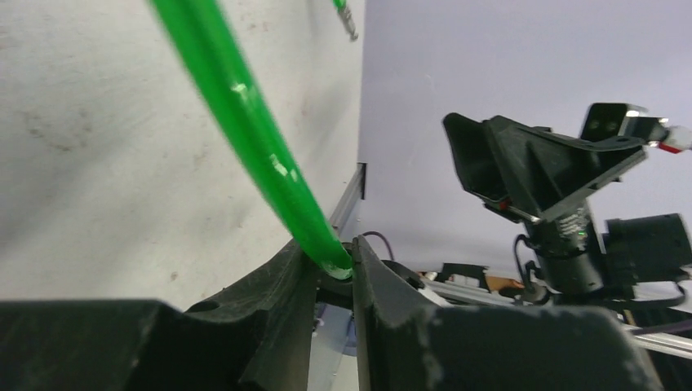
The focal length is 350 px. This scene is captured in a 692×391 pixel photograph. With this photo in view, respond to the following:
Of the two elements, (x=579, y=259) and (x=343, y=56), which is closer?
(x=579, y=259)

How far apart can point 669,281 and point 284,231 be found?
1.159 feet

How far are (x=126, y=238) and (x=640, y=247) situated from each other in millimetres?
384

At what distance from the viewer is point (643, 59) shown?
21.18 inches

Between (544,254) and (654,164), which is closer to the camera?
(544,254)

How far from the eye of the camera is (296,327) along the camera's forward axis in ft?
0.302

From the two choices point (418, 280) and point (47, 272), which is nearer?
point (47, 272)

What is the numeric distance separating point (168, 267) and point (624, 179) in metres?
0.805

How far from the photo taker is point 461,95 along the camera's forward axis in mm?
635

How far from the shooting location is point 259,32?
0.263 m

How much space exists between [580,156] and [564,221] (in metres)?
0.061

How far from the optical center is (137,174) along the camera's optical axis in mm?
177

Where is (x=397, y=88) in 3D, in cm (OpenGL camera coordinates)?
(9.8, 20.7, -65.5)

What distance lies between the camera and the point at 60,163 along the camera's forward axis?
13.8 cm

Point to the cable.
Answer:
[245,114]

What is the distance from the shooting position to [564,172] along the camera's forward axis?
0.273 m

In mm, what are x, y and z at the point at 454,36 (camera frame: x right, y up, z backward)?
(184, 273, -584)

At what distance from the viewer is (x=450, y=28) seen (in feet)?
1.899
